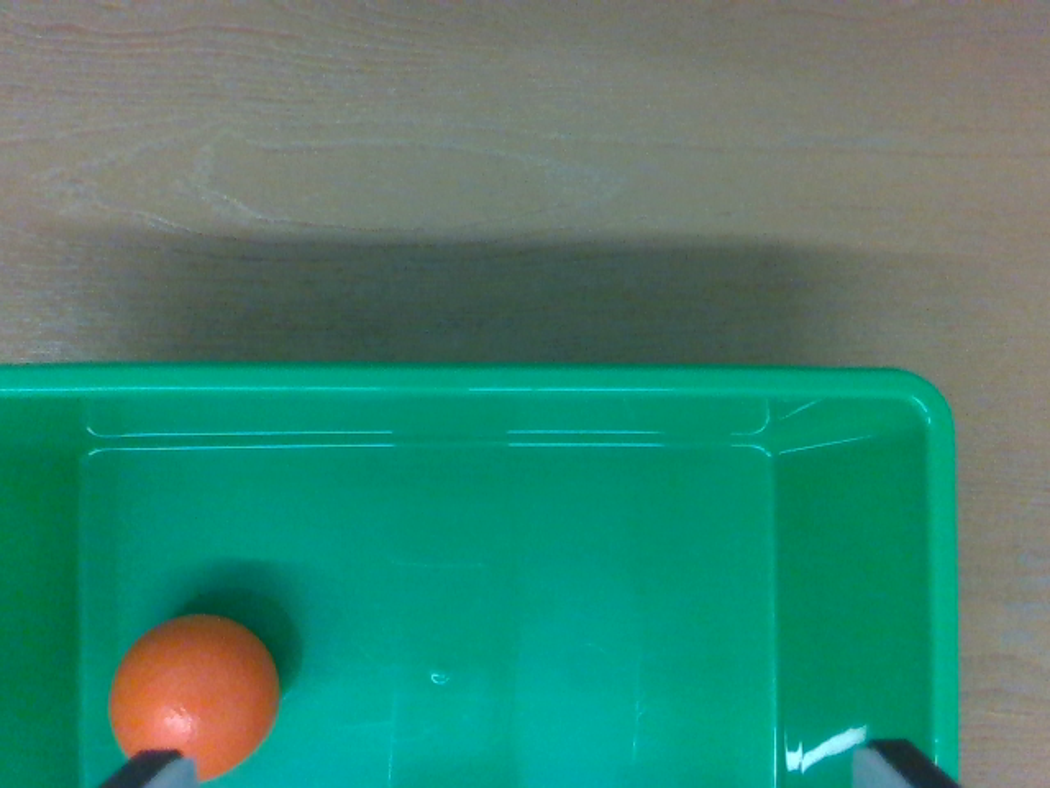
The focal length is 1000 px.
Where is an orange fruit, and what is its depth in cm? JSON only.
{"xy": [196, 693], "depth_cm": 42.8}
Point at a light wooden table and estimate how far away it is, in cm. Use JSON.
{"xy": [493, 148], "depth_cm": 51.3}
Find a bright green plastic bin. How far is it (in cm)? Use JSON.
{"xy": [493, 386], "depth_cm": 38.6}
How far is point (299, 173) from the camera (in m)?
0.504
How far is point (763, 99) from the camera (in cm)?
52.6
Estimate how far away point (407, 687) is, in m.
0.505
